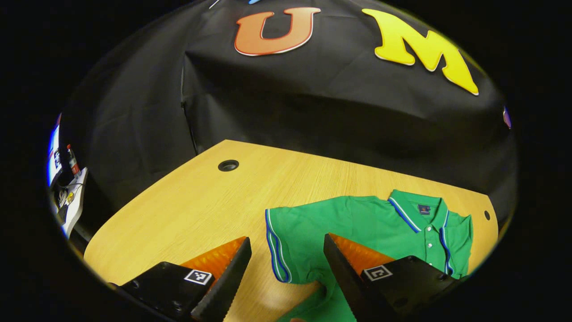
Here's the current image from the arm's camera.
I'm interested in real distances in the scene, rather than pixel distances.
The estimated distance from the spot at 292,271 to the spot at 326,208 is 13.9 centimetres.
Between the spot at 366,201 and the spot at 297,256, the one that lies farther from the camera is the spot at 366,201.
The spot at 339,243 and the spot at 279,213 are 13.7 centimetres apart.
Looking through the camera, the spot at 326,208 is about 23.8 centimetres away.
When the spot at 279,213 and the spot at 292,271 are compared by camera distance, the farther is the spot at 279,213.
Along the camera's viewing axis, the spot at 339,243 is 10.2 centimetres out.
